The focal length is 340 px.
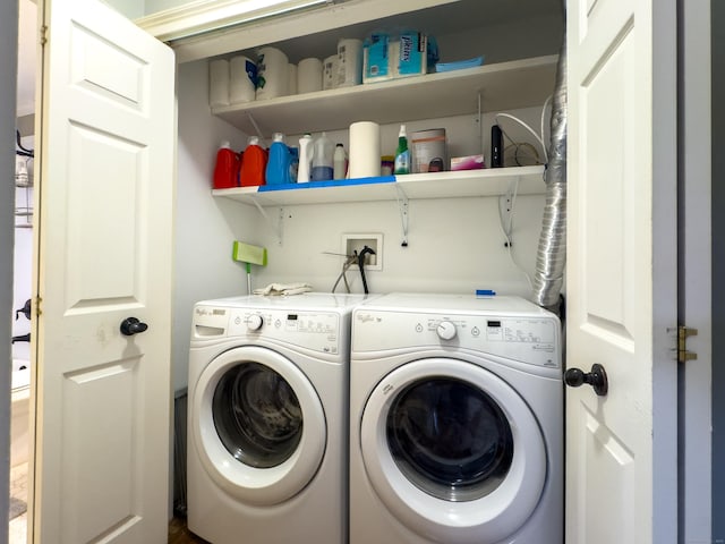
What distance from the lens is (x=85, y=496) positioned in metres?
1.03

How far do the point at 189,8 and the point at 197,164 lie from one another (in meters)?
0.64

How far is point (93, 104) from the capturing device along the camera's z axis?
1031mm

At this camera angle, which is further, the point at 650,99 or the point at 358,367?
the point at 358,367

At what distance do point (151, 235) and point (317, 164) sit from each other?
821mm

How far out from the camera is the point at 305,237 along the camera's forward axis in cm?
201

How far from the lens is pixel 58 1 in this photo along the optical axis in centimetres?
95

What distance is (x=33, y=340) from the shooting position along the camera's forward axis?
3.09ft

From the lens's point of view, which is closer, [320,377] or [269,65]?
[320,377]

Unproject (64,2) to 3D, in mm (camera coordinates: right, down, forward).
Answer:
(-839, -756, 962)

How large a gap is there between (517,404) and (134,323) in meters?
1.22

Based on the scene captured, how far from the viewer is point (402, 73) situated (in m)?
1.44

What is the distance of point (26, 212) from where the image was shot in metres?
2.38

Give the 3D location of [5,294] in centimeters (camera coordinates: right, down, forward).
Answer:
(-38, 2, 36)

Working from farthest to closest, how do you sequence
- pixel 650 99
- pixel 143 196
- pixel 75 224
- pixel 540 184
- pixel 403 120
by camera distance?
1. pixel 403 120
2. pixel 540 184
3. pixel 143 196
4. pixel 75 224
5. pixel 650 99

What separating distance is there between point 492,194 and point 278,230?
1216 millimetres

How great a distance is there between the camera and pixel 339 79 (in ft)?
5.29

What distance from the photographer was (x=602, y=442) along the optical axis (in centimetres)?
69

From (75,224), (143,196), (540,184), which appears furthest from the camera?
(540,184)

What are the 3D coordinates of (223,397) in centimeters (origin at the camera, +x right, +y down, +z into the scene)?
(-55, 49, 135)

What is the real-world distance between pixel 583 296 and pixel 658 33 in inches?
19.9

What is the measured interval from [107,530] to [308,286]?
1180 mm
